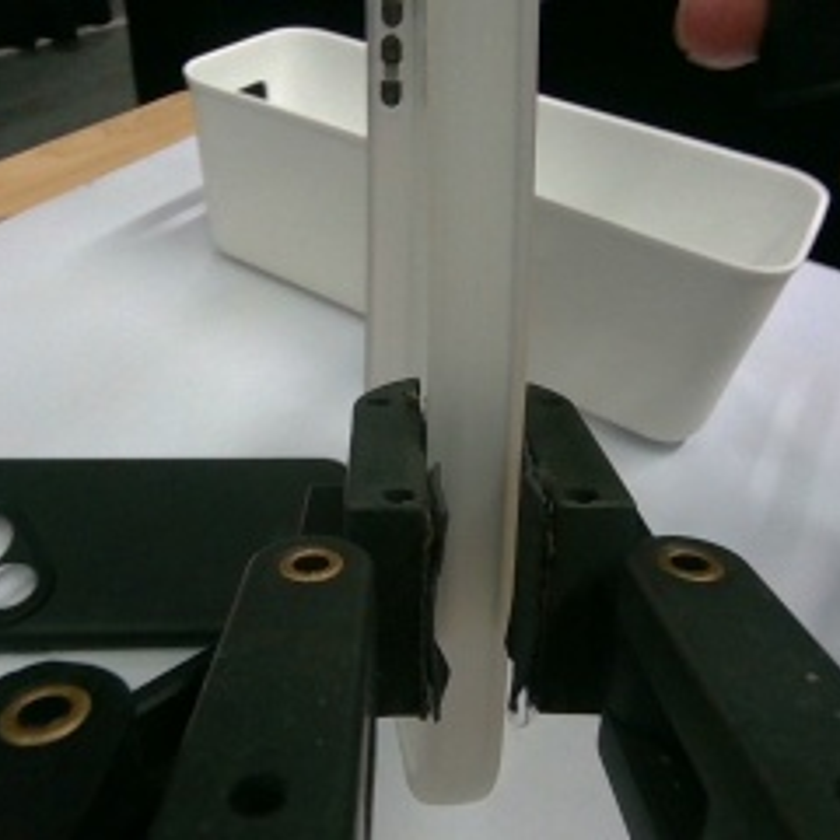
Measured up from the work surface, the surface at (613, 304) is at 6.3 cm.
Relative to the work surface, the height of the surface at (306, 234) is 3.8 cm.
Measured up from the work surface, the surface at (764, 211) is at 7.7 cm.
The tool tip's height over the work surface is 14.2 cm.
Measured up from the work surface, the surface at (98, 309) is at 0.0 cm.
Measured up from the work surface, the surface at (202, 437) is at 0.0 cm.
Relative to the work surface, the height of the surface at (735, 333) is 6.8 cm.
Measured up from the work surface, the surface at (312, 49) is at 8.8 cm.
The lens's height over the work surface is 22.4 cm.
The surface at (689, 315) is 7.0 cm above the work surface.
